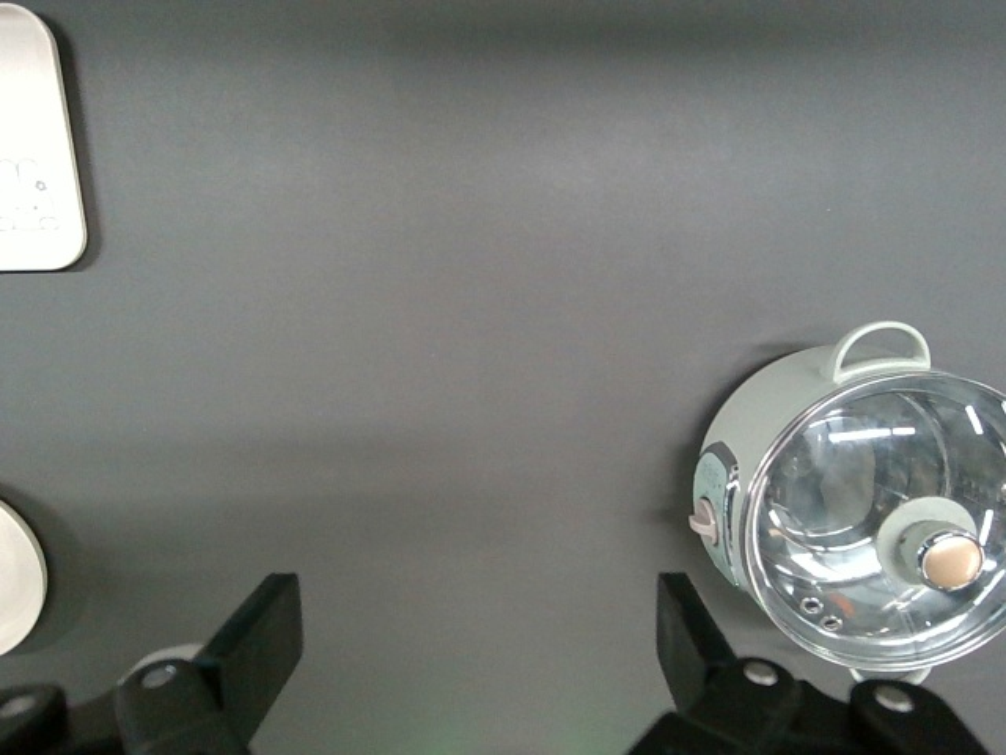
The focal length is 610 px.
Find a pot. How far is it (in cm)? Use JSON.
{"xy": [855, 504], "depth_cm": 54.0}
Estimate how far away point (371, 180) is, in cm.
54.1
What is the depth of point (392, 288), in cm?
55.9
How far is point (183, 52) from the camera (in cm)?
52.3
